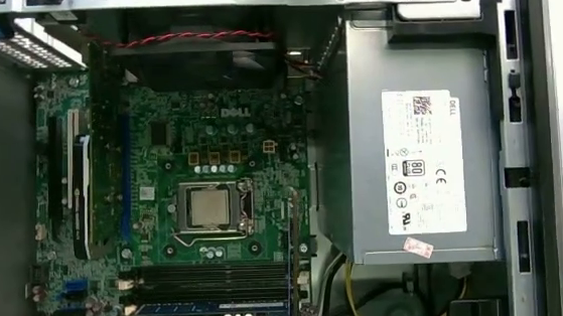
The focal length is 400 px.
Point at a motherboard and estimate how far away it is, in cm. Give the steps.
Location: (173, 196)
Opposite edges: (36, 198), (307, 203)
Apparent size = √((307 − 36)² + (203 − 198)²) = 271 px
Real size ≈ 24.1 cm
Depth = focal length × real size ÷ apparent size = 400 × 24.1 ÷ 271 = 35.6 cm
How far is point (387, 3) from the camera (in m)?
0.209
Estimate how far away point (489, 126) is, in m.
0.216
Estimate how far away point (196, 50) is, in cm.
21.8
